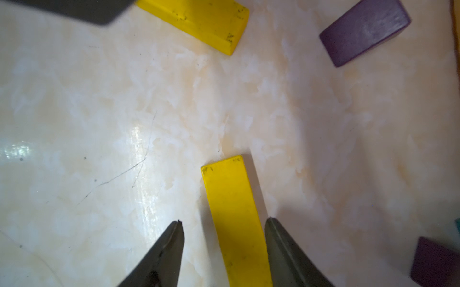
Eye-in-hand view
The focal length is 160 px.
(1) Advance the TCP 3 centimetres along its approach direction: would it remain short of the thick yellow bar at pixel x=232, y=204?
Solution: no
